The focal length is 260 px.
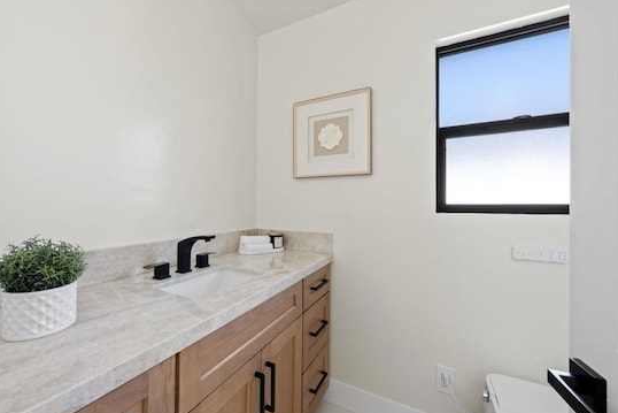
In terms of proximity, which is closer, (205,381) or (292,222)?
(205,381)

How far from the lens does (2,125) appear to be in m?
0.75

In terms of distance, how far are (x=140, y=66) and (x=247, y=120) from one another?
78 cm

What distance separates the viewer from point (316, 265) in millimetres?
1420

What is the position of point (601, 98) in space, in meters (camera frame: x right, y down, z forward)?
(0.48, -0.18, 0.46)

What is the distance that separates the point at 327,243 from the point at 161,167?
1065mm

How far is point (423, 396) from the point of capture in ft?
4.80

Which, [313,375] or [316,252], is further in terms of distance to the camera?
[316,252]

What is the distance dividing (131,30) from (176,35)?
257 mm

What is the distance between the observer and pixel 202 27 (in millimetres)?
1460

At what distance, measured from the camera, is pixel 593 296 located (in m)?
0.47

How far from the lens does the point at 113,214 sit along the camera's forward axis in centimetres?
104

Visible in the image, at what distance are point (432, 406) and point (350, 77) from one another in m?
1.94

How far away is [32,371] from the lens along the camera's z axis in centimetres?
44

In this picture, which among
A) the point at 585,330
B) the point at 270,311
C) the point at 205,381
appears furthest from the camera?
the point at 270,311

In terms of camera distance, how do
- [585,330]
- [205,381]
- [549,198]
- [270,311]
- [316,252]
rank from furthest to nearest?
[316,252] > [549,198] > [270,311] > [205,381] > [585,330]

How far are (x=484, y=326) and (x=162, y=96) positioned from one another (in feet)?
6.48

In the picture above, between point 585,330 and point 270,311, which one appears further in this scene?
point 270,311

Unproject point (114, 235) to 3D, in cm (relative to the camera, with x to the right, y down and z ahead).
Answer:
(-85, 12, 105)

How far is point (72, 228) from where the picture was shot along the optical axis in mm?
912

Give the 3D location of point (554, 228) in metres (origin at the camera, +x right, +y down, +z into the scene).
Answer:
(1.08, 0.10, 1.23)

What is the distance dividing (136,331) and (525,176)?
1.71 m

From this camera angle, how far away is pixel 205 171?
1.49m
